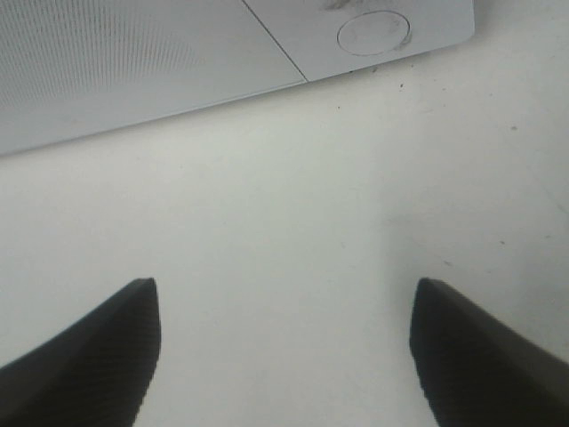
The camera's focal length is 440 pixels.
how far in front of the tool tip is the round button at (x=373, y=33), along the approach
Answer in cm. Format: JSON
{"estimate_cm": 14.2}
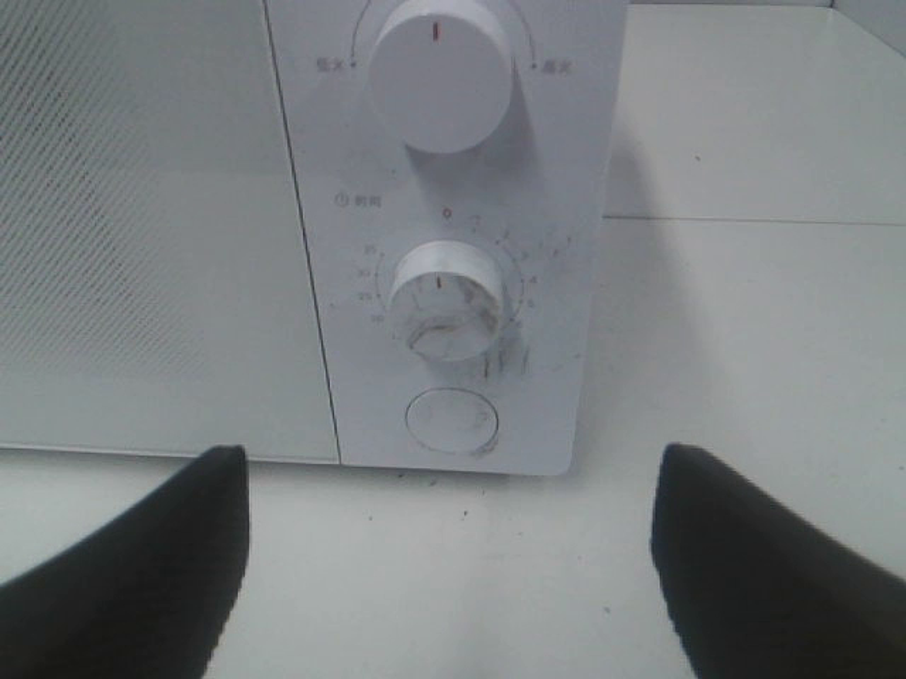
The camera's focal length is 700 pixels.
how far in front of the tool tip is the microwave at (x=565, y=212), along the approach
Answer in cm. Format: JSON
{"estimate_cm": 11.0}
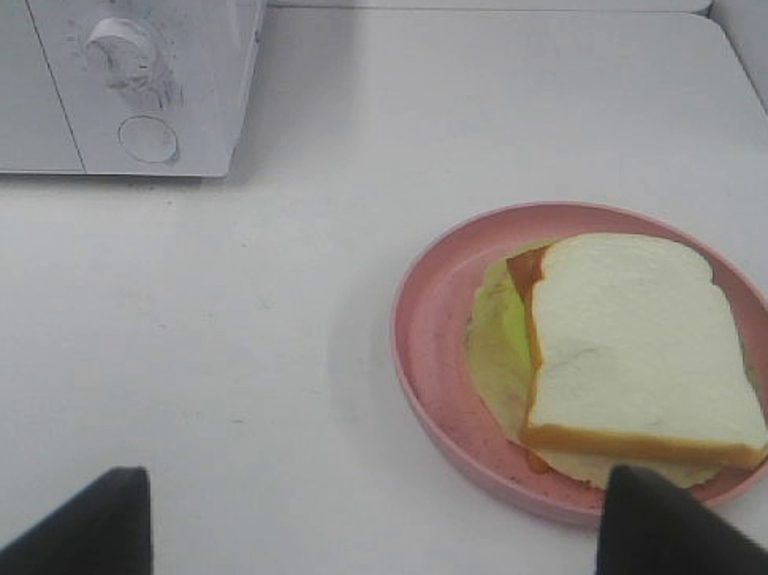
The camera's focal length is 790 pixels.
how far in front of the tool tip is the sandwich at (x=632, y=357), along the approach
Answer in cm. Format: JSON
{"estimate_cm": 24.8}
